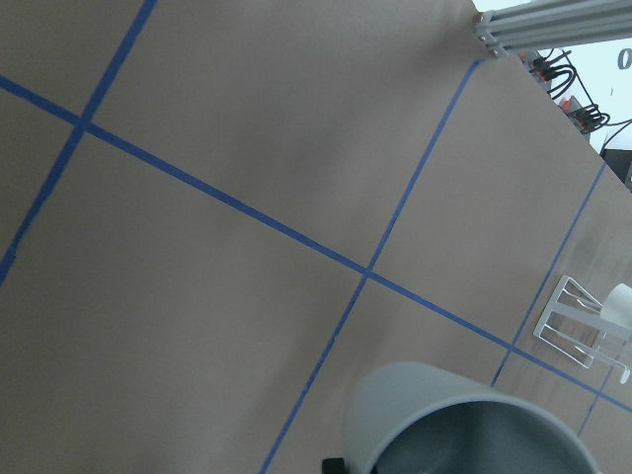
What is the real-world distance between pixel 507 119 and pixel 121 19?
0.564 meters

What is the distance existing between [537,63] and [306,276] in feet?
1.948

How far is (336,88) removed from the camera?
0.566 meters

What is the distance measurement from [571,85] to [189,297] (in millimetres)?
849

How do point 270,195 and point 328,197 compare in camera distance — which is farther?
point 328,197

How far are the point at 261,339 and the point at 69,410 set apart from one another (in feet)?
0.740

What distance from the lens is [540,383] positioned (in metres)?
0.941

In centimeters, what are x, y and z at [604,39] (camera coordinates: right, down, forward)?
(34.2, -23.9, 54.2)

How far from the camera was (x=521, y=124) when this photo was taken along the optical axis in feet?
2.433

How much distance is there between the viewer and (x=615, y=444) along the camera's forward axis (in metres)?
1.183

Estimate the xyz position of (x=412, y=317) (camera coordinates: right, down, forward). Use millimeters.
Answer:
(149, 121, 717)

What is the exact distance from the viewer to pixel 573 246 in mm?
886

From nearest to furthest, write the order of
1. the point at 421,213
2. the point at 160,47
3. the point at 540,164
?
the point at 160,47, the point at 421,213, the point at 540,164

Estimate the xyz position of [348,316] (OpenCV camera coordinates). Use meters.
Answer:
(0.045, 0.109, 0.653)

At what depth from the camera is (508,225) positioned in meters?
0.779

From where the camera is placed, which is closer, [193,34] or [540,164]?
[193,34]

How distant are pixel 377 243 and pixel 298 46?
27.9cm

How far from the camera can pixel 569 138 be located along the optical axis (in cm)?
80.8

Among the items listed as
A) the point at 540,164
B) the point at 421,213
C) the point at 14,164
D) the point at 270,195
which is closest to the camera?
the point at 14,164

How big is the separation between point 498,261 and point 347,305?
30.8 cm

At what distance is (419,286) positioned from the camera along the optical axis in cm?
70.9

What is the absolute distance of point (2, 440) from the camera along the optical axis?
0.469m

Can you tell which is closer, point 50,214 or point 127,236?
point 50,214
